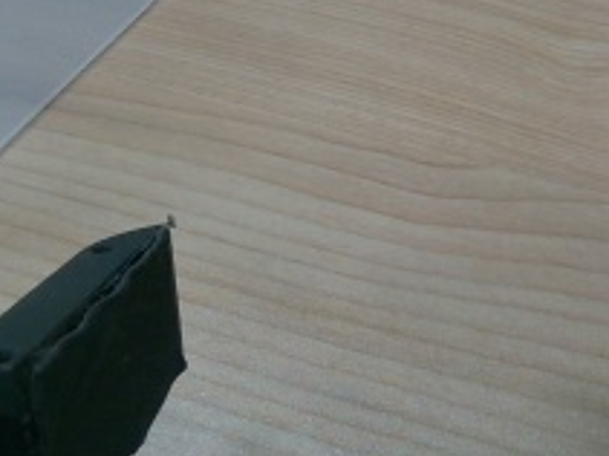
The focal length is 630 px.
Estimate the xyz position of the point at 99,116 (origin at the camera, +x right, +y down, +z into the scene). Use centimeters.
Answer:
(-5.3, -3.0, 17.5)

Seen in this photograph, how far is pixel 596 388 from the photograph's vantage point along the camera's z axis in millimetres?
111

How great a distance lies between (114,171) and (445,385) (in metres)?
0.096

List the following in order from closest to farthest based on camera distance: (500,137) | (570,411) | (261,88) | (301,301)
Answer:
(570,411), (301,301), (500,137), (261,88)

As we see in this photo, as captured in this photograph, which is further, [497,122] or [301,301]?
[497,122]

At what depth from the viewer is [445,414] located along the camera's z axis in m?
0.112

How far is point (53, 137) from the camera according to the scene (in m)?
0.172

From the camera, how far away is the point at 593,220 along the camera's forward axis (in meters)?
0.135

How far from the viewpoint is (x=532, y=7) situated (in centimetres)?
18.9

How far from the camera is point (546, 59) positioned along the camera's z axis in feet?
0.568

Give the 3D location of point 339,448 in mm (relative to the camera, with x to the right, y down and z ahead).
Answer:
(6, 39, 111)

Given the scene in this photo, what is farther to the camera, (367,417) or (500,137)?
(500,137)

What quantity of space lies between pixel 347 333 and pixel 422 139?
58 mm

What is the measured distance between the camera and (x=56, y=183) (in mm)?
161

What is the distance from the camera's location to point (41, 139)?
0.171 metres

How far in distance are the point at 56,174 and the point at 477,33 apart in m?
0.123

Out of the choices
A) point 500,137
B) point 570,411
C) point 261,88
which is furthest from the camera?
point 261,88

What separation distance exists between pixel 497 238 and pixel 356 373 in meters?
0.045

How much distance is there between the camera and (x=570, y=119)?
156 mm

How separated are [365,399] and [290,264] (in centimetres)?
3.5

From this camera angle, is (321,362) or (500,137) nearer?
(321,362)

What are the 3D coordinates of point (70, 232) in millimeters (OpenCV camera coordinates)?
(-52, 1, 150)
